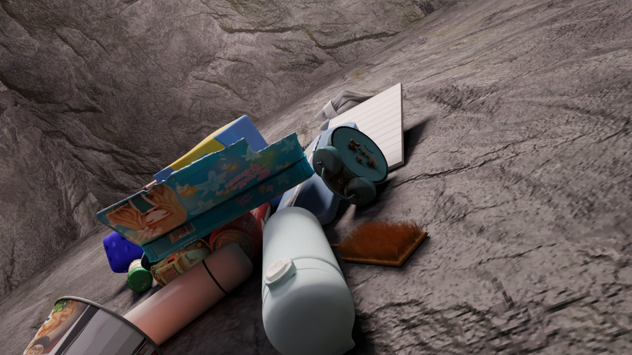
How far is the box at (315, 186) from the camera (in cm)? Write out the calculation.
Edge pixels: (354, 122), (321, 224)
Actual size ≈ 15.4 cm
Size in the image = √((354 − 321)² + (224 − 122)²) = 107 px
Focal length ≈ 450 px
Depth = focal length × actual size / size in the image = 450 × 15.4 / 107 = 64.8 cm
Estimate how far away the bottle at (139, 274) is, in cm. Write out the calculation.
Edge pixels: (139, 258), (139, 293)
Actual size ≈ 6.2 cm
Size in the image = 293 − 258 = 35 px
Depth = focal length × actual size / size in the image = 450 × 6.2 / 35 = 79.7 cm
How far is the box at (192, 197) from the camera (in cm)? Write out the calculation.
Edge pixels: (125, 237), (300, 145)
Actual size ≈ 23.7 cm
Size in the image = √((300 − 125)² + (237 − 145)²) = 198 px
Depth = focal length × actual size / size in the image = 450 × 23.7 / 198 = 53.9 cm
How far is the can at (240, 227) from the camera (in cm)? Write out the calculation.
Edge pixels: (211, 250), (270, 202)
Actual size ≈ 11.0 cm
Size in the image = √((270 − 211)² + (250 − 202)²) = 76 px
Depth = focal length × actual size / size in the image = 450 × 11.0 / 76 = 65.1 cm
